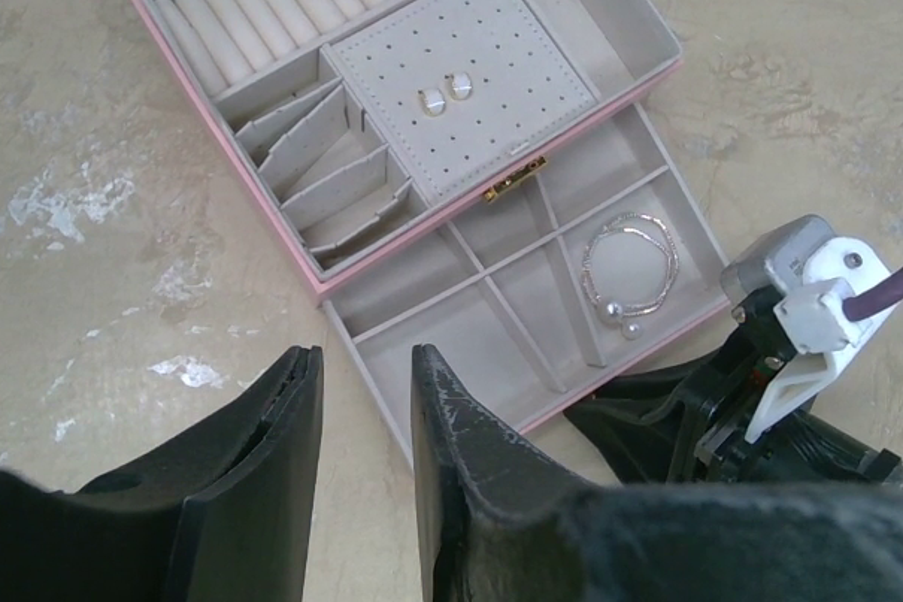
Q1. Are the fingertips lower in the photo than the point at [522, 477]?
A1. no

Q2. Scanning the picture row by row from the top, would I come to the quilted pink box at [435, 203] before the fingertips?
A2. yes

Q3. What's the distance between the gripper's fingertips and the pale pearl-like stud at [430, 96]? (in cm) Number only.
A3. 19.4

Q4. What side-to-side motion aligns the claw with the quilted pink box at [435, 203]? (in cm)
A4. 2.5 right

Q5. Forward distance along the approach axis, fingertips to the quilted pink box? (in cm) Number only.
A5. 14.2

